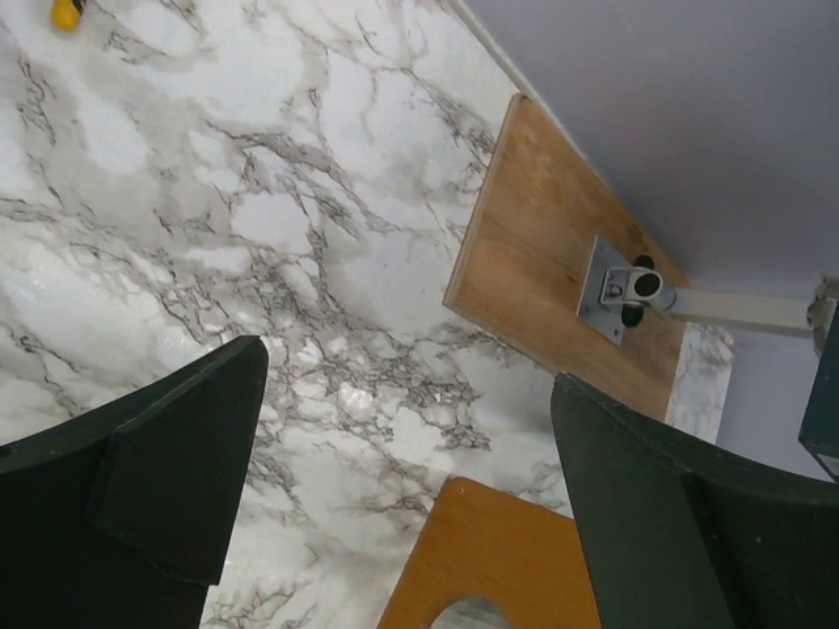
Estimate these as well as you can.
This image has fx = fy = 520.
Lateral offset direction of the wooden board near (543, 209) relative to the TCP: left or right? right
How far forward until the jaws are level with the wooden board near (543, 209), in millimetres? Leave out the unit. 330
